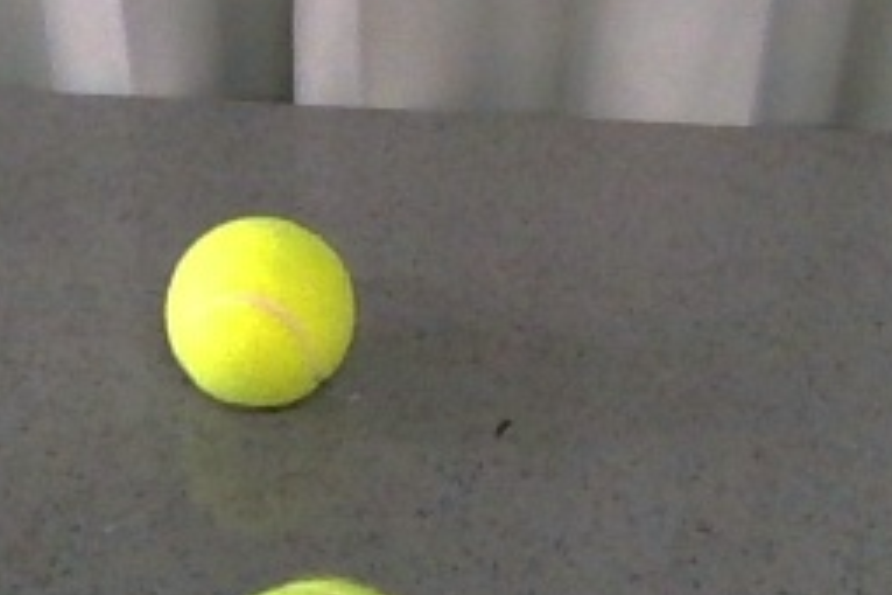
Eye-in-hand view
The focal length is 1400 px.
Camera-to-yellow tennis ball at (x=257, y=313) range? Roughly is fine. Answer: 19 inches.
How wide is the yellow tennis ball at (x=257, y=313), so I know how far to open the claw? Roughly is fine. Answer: 3 inches.
